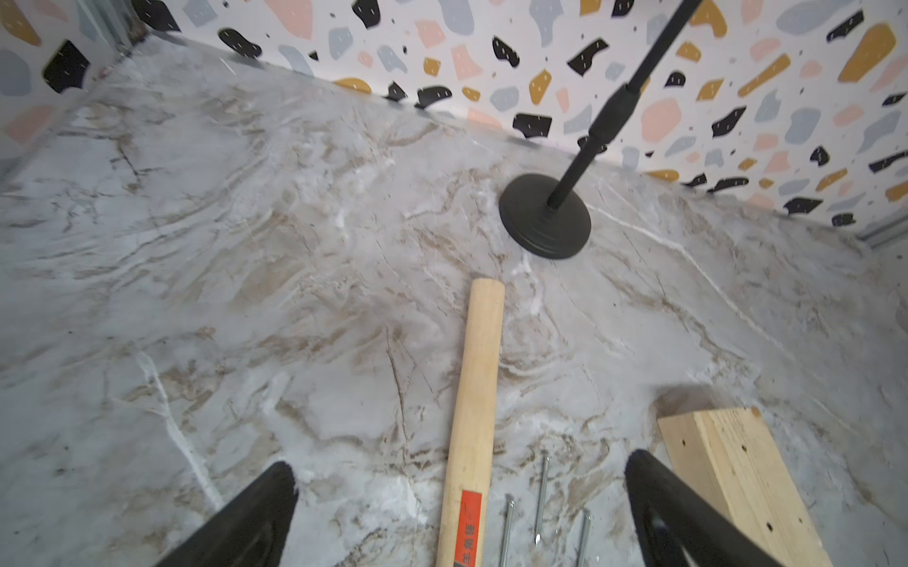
Input: Whether the orange label is to the gripper's right.
Output: yes
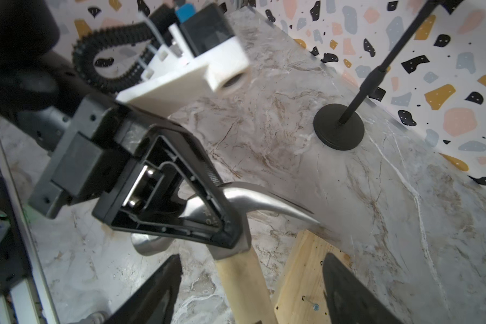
Input: Whether the wooden block at pixel (300, 281) is to the gripper's right.
Output: yes
